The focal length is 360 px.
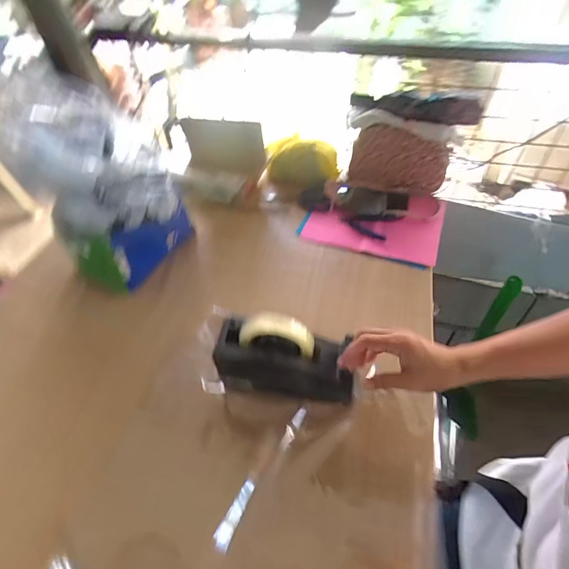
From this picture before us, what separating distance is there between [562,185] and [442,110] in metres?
0.414

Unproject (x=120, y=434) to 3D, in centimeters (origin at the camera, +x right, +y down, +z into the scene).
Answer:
(-35.0, 32.0, 76.5)

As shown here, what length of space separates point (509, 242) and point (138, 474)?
3.695 feet

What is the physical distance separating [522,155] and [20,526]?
1.346 m

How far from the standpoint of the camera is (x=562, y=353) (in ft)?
1.226

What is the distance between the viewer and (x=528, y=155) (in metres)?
0.901

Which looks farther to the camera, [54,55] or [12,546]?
[54,55]

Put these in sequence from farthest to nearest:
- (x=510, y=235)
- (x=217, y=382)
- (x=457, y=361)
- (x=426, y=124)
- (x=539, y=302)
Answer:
(x=539, y=302)
(x=510, y=235)
(x=426, y=124)
(x=217, y=382)
(x=457, y=361)

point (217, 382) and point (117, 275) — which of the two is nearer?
point (217, 382)

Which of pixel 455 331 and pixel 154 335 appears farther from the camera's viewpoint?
pixel 455 331

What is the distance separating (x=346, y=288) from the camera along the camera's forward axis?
2.264ft

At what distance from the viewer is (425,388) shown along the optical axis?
401mm

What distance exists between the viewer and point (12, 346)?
70.5 cm

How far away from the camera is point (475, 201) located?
3.478 feet

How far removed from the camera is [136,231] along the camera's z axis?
0.639 metres

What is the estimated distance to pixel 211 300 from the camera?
741 mm

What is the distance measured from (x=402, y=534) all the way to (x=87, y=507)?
61.5 cm

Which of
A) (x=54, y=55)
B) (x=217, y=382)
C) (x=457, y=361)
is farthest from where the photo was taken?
(x=54, y=55)

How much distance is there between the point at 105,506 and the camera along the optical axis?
2.367 feet

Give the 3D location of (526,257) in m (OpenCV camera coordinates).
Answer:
(0.716, -0.079, 1.062)

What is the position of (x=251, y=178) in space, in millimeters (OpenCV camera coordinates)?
(-79, -258, 868)

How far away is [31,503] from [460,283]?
122.9cm

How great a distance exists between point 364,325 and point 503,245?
2.018 feet
